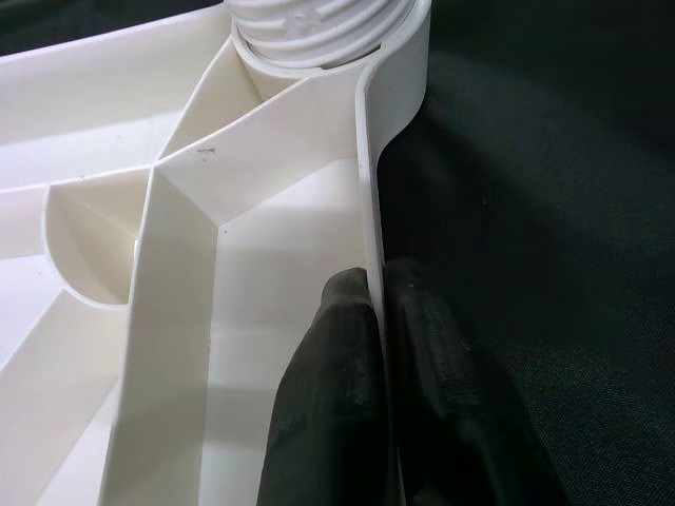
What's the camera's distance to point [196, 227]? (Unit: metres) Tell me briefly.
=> Around 0.147 metres.
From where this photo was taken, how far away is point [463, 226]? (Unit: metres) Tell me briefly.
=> It's roughly 0.127 metres from the lens.
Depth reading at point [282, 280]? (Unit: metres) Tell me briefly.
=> I'd estimate 0.138 metres.
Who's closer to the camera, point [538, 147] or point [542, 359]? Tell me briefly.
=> Point [542, 359] is nearer.
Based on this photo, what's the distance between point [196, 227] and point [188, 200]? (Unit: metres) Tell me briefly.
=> Roughly 0.009 metres in a straight line.
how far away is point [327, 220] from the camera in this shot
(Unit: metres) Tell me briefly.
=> Estimated at 0.142 metres.
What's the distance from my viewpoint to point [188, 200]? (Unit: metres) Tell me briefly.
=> The depth is 0.145 metres.
